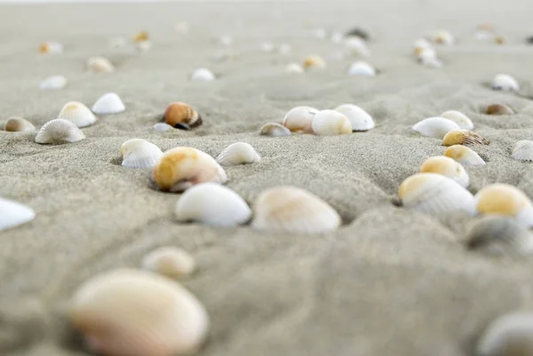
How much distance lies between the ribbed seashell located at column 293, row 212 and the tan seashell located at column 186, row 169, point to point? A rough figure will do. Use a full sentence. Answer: The straight-line distance between the ribbed seashell located at column 293, row 212 and the tan seashell located at column 186, row 169 is 0.07 m.
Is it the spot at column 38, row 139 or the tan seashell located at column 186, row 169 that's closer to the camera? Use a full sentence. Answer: The nearer to the camera, of the spot at column 38, row 139 and the tan seashell located at column 186, row 169, is the tan seashell located at column 186, row 169.
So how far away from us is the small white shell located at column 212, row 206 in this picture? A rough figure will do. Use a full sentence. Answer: The camera is separated from the small white shell located at column 212, row 206 by 0.33 m.
